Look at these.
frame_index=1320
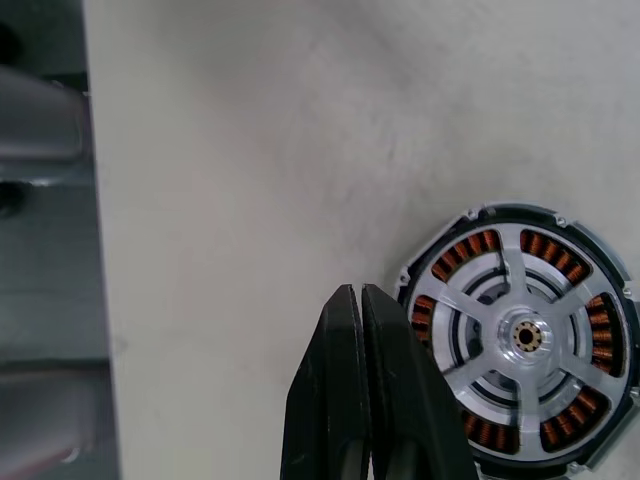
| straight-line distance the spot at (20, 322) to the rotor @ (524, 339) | 38 in |
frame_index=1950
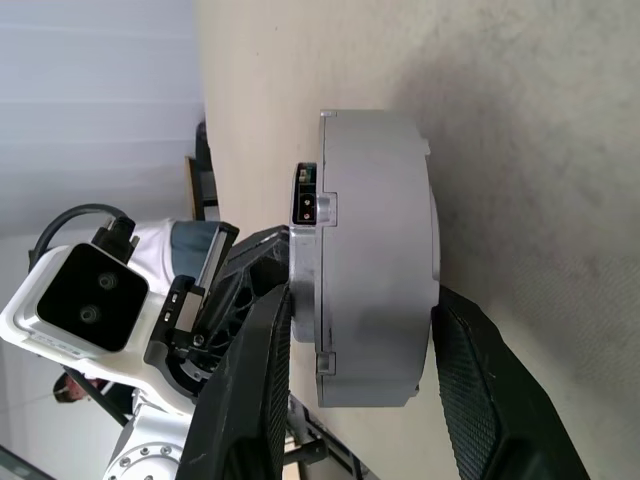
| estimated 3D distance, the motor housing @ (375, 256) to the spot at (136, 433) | 9 in |
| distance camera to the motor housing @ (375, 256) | 3 in |
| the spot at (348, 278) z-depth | 3 in |
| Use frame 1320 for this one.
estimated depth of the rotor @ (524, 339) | 5 in |
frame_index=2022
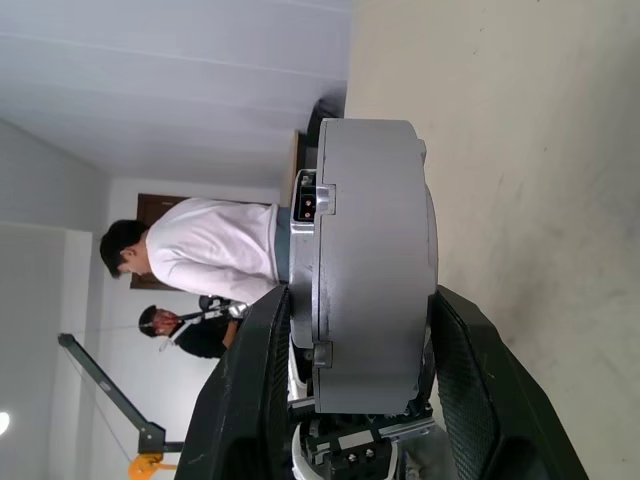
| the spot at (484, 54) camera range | 10 in |
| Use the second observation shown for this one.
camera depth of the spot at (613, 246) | 3 in |
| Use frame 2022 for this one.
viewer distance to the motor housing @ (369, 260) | 3 in |
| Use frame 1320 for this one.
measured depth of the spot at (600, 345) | 5 in |
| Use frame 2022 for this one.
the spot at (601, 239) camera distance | 7 in |
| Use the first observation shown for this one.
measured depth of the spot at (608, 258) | 5 in |
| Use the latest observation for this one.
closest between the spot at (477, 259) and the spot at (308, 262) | the spot at (308, 262) |
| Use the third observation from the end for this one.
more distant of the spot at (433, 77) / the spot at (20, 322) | the spot at (20, 322) |
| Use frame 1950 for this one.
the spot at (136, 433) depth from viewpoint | 10 in |
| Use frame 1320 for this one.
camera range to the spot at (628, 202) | 7 in |
